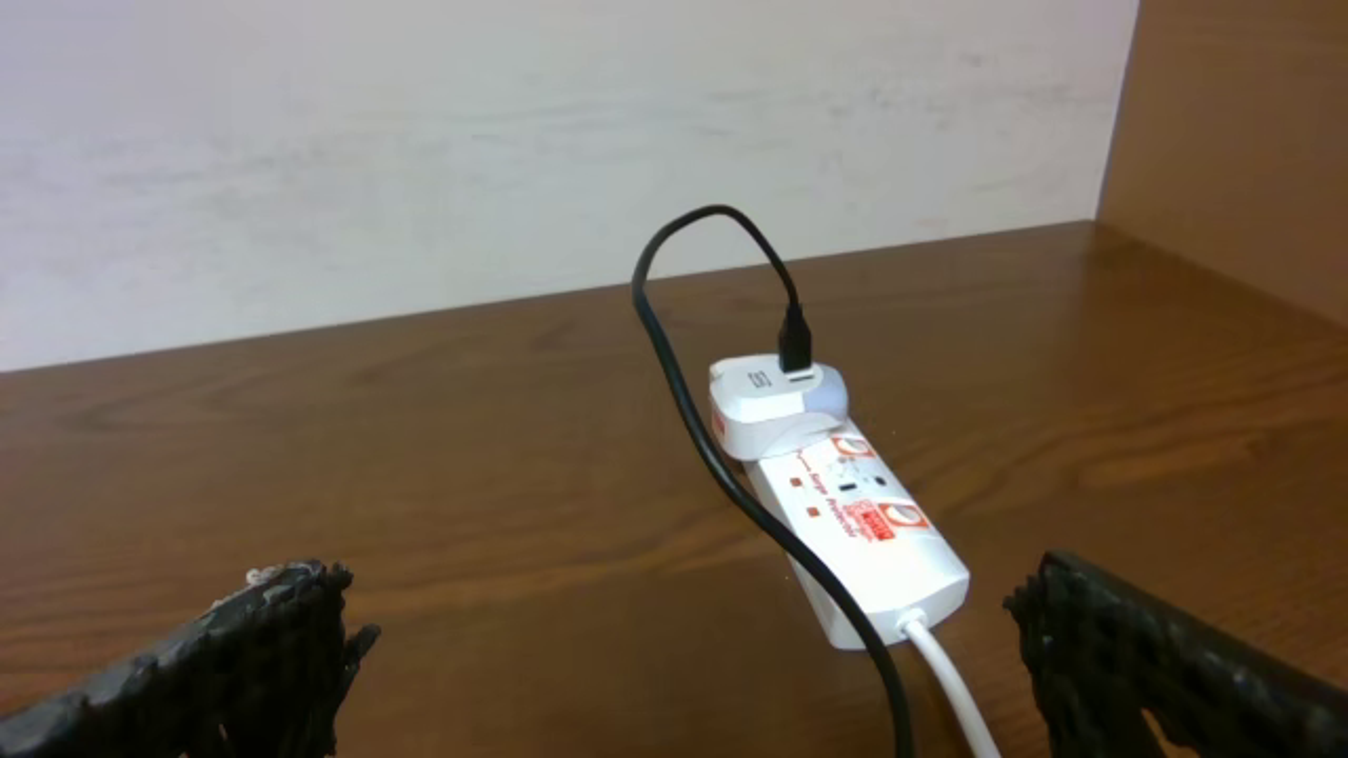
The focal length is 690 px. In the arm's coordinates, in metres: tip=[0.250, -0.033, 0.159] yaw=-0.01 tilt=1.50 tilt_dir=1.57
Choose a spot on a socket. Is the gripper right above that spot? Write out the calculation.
Socket: pixel (868, 525)
Going straight down, the gripper lands: below the image
Gap right in the image ≈ 0.076 m
Gap up in the image ≈ 0.169 m
Image right, in the arm's axes = (cos(yaw), sin(yaw)) = (cos(-0.01), sin(-0.01)) = (1.000, -0.010)
Image up, in the arm's axes = (-sin(yaw), cos(yaw)) = (0.010, 1.000)
Move = gap right × image right + gap up × image up = 0.076 × (1.000, -0.010) + 0.169 × (0.010, 1.000) = (0.078, 0.168) m
New position = tip + move = (0.250, -0.033) + (0.078, 0.168) = (0.328, 0.135) m
Length of the move = √(0.078² + 0.168²) = 0.185 m
Lined up (within 0.02 m)? 0.185 ≥ 0.02, so no
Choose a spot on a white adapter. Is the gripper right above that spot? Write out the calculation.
White adapter: pixel (763, 396)
Going straight down, the gripper lands: below the image
Gap right in the image ≈ 0.037 m
Gap up in the image ≈ 0.227 m
Image right, in the arm's axes = (cos(yaw), sin(yaw)) = (cos(-0.01), sin(-0.01)) = (1.000, -0.010)
Image up, in the arm's axes = (-sin(yaw), cos(yaw)) = (0.010, 1.000)
Move = gap right × image right + gap up × image up = 0.037 × (1.000, -0.010) + 0.227 × (0.010, 1.000) = (0.039, 0.227) m
New position = tip + move = (0.250, -0.033) + (0.039, 0.227) = (0.289, 0.194) m
Length of the move = √(0.039² + 0.227²) = 0.230 m
Lined up (within 0.02 m)? 0.230 ≥ 0.02, so no
